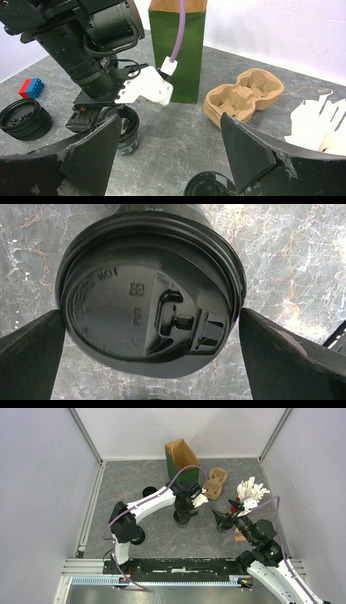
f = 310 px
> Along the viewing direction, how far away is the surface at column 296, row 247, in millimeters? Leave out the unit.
247
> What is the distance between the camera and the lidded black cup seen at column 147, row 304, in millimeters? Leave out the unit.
138
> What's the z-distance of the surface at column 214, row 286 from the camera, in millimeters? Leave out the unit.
134
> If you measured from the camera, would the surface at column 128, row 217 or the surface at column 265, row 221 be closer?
surface at column 128, row 217
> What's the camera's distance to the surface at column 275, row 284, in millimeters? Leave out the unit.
269
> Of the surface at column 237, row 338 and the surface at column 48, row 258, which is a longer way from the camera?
surface at column 237, row 338
